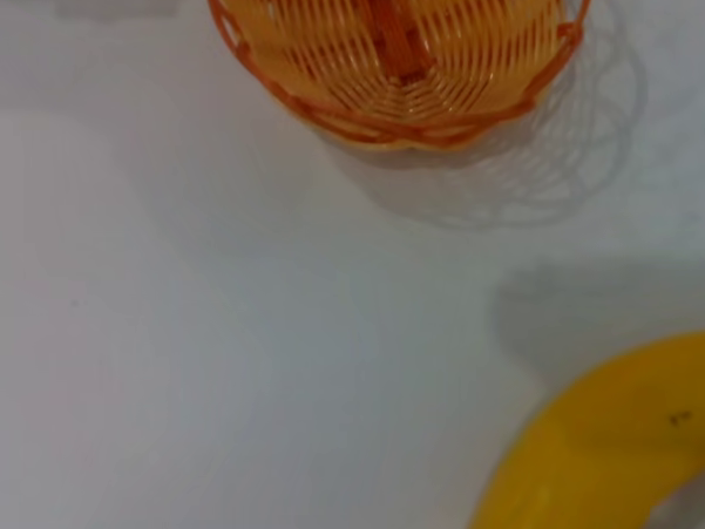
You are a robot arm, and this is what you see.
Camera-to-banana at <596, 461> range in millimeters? The banana at <596, 461> sits about 196 mm away.
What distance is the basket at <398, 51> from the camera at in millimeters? 261 mm from the camera.
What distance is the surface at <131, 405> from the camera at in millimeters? The camera is 232 mm from the surface at <131, 405>.
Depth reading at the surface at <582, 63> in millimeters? It's roughly 255 mm from the lens.
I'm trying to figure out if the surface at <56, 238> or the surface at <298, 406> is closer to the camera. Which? The surface at <298, 406> is nearer.
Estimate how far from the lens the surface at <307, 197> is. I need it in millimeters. I'd say 251 mm.
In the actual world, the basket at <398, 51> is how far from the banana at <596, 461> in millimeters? About 156 mm.
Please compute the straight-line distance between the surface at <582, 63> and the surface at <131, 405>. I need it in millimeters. About 194 mm apart.
